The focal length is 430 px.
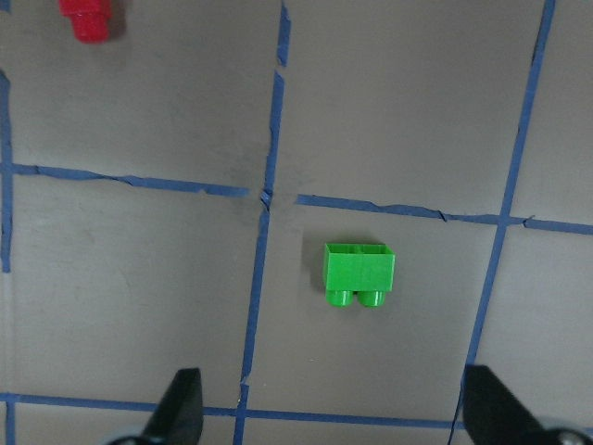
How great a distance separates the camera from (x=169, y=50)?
0.375m

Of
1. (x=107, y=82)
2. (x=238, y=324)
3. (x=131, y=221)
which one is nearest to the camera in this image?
(x=107, y=82)

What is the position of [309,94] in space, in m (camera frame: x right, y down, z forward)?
(0.010, -0.116, 0.390)

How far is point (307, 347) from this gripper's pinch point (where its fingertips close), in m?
0.299

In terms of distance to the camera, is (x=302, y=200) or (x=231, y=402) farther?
(x=231, y=402)

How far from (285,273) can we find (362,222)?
3.60 inches

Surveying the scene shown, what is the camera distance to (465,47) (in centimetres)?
38.9

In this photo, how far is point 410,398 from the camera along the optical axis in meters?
0.471

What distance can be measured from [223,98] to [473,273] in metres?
0.300

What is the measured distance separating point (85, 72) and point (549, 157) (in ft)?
1.435

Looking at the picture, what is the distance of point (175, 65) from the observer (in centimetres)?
37.8

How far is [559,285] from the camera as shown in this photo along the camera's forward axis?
45.1 cm

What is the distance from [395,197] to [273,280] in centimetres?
14.4

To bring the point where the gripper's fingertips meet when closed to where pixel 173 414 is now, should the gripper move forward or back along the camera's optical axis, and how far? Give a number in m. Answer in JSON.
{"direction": "back", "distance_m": 0.044}

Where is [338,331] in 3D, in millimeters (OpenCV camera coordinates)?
(42, 113, 448)

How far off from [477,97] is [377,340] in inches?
10.21

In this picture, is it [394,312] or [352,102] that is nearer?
[352,102]

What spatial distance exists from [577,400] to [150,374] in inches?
18.68

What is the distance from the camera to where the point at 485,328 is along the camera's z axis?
45.7cm

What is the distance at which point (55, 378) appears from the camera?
0.441 metres

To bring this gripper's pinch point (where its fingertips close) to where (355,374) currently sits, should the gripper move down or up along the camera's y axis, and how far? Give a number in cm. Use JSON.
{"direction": "down", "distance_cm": 10.4}

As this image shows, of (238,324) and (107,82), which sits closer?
(107,82)

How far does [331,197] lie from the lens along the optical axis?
16.30 inches

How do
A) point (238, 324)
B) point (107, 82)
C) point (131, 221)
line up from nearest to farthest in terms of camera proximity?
1. point (107, 82)
2. point (131, 221)
3. point (238, 324)

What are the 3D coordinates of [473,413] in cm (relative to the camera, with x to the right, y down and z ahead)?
(5.6, 6.1, 13.7)

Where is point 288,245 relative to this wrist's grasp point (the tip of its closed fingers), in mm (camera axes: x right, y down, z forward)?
(-21, -35, 263)

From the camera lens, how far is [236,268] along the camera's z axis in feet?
1.395
